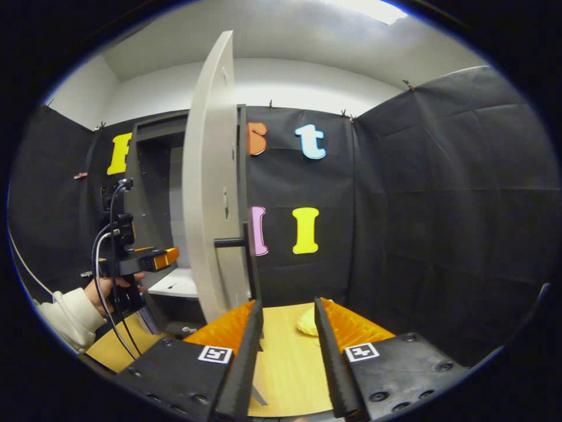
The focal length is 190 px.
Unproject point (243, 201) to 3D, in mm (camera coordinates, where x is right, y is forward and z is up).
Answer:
(-95, 473, 26)

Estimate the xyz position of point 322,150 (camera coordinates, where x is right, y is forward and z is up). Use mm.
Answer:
(285, 1224, 481)

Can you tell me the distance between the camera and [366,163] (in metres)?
1.11

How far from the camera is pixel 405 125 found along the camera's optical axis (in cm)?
71.2

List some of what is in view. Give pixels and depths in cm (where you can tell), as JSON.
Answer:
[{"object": "white sleeve", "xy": [70, 311]}, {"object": "yellow coaster", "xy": [308, 322], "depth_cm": 62.7}, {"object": "door", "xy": [208, 194]}, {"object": "wooden table", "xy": [284, 369]}]

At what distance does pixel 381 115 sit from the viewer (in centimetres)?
87.8

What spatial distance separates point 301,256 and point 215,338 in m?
1.14

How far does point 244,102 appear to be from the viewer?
1115 millimetres

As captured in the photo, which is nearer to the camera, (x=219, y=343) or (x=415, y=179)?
(x=219, y=343)

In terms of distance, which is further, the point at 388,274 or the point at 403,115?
the point at 388,274

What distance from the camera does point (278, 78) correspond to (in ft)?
3.95

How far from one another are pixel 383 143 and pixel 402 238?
0.63 metres

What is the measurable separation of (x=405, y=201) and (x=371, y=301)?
726 mm

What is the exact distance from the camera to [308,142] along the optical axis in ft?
3.94

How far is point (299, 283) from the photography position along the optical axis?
1169mm

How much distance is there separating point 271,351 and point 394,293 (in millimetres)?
710

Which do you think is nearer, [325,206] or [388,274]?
[388,274]

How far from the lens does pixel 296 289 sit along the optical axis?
1.16m
